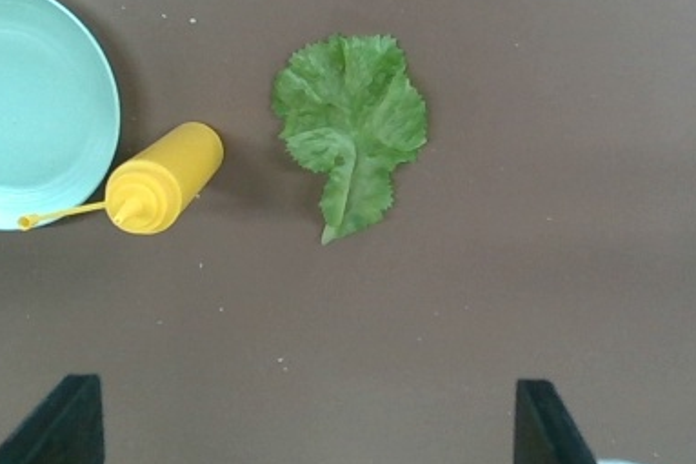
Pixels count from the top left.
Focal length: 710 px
(1) How far must the end effector move forward until its tips are level with the green lettuce leaf at (348,104)?
Solution: Roughly 39.1 cm ahead of the tips.
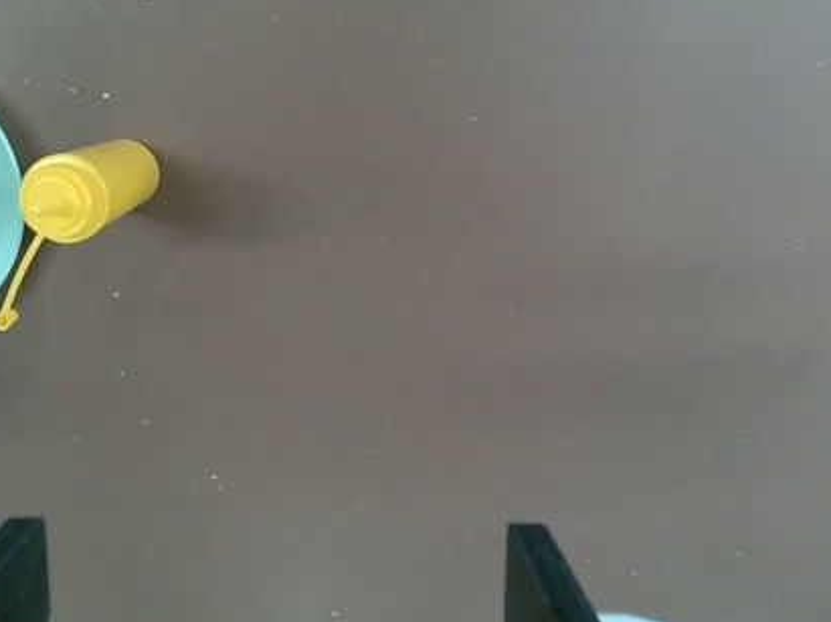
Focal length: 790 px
(2) How far must the end effector move forward until its tips are level with the yellow squeeze bottle at (81,190)?
Solution: Roughly 24.9 cm ahead of the tips.
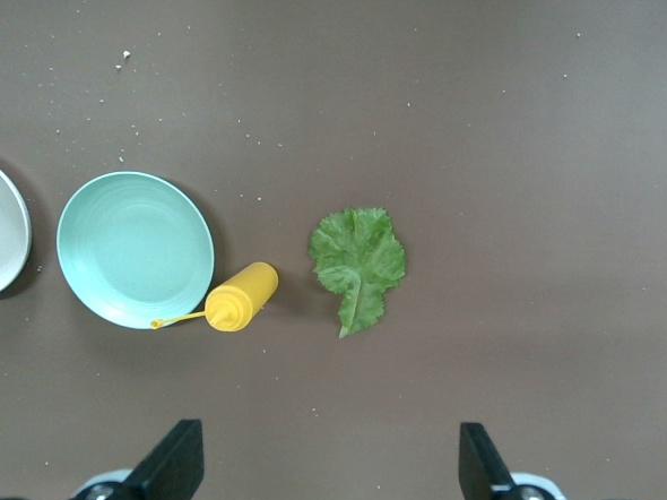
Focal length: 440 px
(3) How far must the end effector move forward until its tips are level with the leaf at (355,249)?
Solution: Roughly 39.0 cm ahead of the tips.
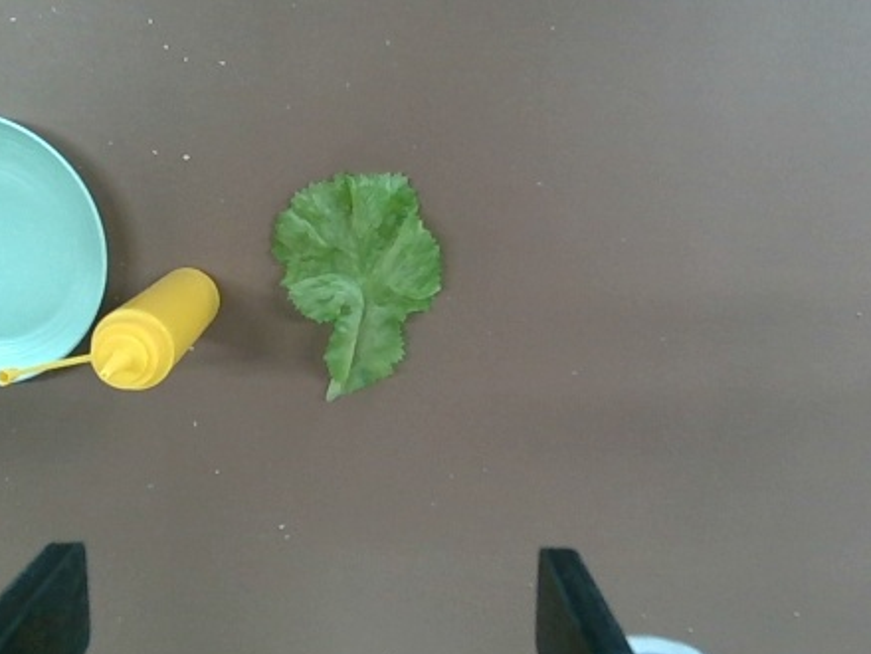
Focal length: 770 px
(4) How far must the end effector move forward until its tips are level with the yellow squeeze bottle at (139,341)?
Solution: Roughly 25.9 cm ahead of the tips.
